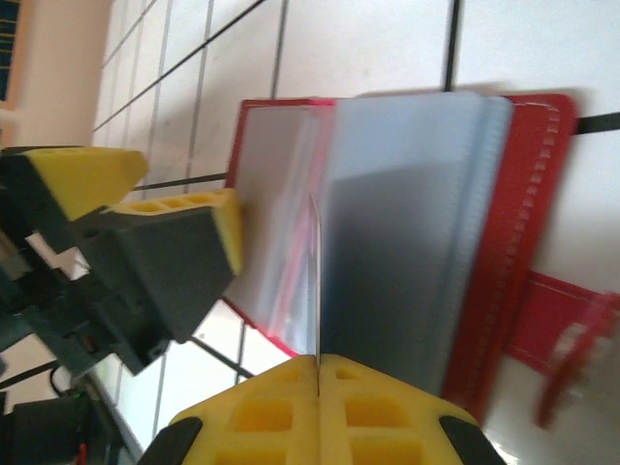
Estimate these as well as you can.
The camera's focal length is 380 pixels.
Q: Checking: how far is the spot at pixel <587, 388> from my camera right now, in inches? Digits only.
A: 3
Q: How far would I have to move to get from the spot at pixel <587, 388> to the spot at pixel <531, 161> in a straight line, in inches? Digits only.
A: 2
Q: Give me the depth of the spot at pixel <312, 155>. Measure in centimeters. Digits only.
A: 15
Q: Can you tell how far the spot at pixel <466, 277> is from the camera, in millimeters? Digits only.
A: 102
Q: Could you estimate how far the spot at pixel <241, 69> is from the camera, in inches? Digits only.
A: 9
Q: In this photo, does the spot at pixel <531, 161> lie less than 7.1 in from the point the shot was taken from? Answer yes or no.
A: Yes
